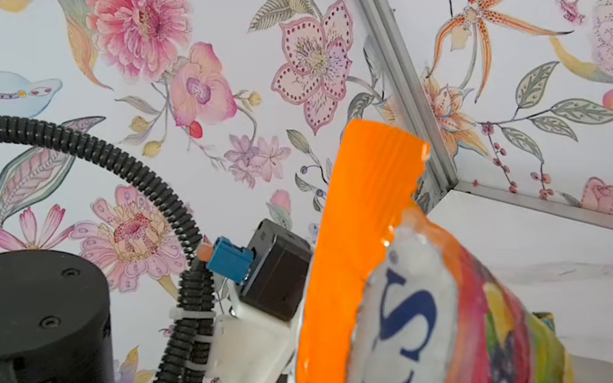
Prompt: In three-dimensional space, how far apart are point (121, 27) and point (372, 331), in cm? Reply in plain English.
Response: The distance is about 57.6 centimetres.

Prompt: From the camera's point of view, how much farther is point (578, 285) than point (331, 351), in cm? Reply in plain English.
Response: I'd say 45.5 centimetres.

Prompt: From where the camera stands, is point (288, 219) or point (121, 27) closer? Reply in plain English.
Response: It's point (121, 27).

Prompt: In terms of depth, which comes first from the camera: point (32, 338) or point (199, 32)? Reply in plain English.
Response: Point (32, 338) is closer to the camera.

